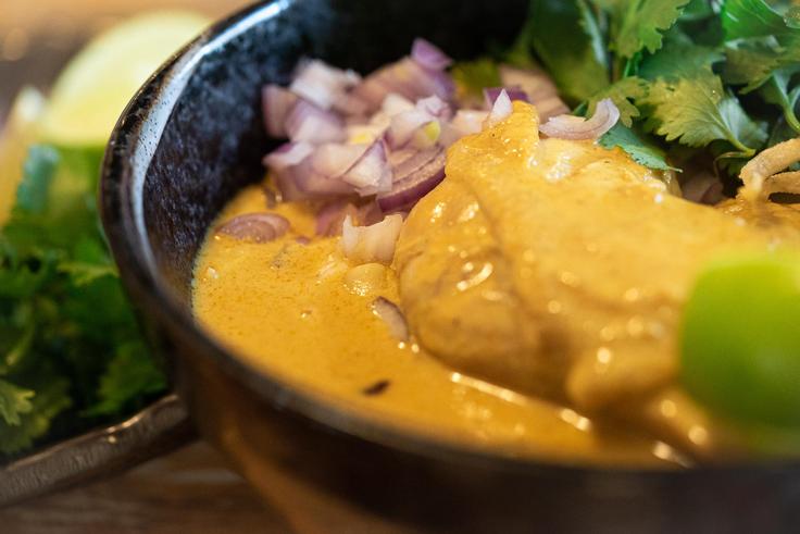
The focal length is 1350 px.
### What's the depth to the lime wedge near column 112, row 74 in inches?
14.4

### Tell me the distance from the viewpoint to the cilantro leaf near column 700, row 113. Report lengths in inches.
9.5

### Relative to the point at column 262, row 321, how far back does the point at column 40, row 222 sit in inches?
3.1

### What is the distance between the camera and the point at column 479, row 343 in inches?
8.1

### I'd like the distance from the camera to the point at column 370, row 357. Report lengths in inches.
8.4

